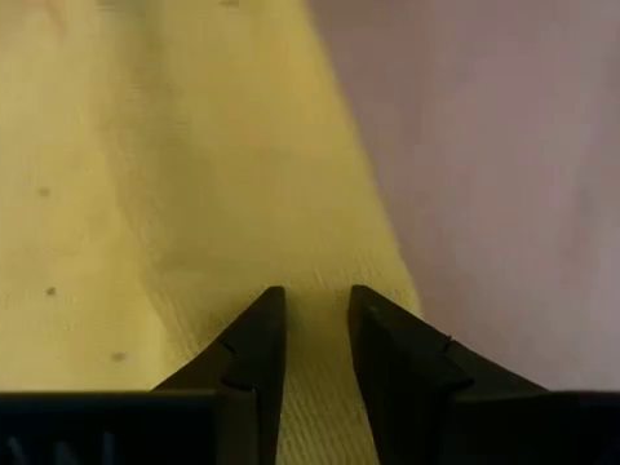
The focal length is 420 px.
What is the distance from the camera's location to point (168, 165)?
0.12m

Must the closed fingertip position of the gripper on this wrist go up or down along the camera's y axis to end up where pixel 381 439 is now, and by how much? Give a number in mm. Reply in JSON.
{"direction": "down", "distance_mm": 20}

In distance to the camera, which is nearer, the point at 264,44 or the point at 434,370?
the point at 434,370

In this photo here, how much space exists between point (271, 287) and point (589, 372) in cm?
8.9

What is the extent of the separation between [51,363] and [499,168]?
0.14 meters

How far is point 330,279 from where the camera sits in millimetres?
115

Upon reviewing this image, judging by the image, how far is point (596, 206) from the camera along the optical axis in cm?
12.0

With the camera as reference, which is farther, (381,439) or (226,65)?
(226,65)

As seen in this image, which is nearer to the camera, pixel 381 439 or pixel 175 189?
pixel 381 439

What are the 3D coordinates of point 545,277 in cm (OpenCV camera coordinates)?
(6.4, 1.2, 12.0)

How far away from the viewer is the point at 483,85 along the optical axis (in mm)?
123

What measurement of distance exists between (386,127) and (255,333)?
0.07m

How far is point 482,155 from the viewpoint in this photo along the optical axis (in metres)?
0.12

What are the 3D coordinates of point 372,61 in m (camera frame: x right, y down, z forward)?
(0.018, -0.050, 0.124)

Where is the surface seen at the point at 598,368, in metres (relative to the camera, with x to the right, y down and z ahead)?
(0.077, 0.037, 0.118)

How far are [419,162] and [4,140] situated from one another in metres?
0.12

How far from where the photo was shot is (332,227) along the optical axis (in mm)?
117

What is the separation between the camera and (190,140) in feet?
0.38

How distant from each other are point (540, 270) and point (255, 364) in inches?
3.59

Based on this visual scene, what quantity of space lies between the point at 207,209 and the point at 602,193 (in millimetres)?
108

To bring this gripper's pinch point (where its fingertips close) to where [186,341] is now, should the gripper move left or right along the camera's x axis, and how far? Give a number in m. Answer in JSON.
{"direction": "left", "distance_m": 0.034}

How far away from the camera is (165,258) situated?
113 mm

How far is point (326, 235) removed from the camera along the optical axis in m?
0.12

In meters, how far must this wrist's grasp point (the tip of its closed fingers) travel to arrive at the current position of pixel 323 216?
0.03

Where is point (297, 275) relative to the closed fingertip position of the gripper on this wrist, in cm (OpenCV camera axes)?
(-0.4, -0.8, 0.5)
